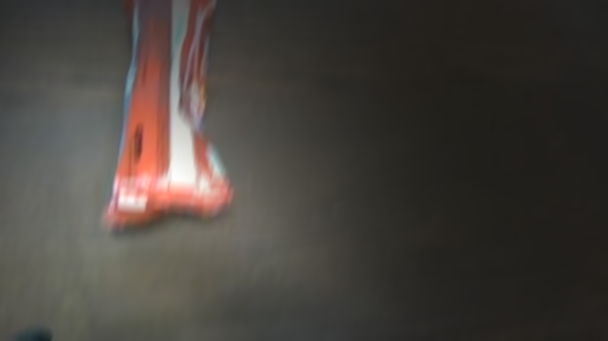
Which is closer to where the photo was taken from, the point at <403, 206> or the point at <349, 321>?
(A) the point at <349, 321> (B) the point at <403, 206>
(A)
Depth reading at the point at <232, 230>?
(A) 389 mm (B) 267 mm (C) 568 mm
(B)
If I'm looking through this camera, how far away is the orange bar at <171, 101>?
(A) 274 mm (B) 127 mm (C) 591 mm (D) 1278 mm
(A)
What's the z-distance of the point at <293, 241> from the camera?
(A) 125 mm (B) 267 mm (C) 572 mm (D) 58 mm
(B)
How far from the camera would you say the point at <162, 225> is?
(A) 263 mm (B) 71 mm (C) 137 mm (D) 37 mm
(A)
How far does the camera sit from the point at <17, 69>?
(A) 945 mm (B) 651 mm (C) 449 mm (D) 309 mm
(D)
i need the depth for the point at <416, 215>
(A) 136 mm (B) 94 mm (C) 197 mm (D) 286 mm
(D)
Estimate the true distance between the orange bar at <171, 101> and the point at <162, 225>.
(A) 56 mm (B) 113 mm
(A)
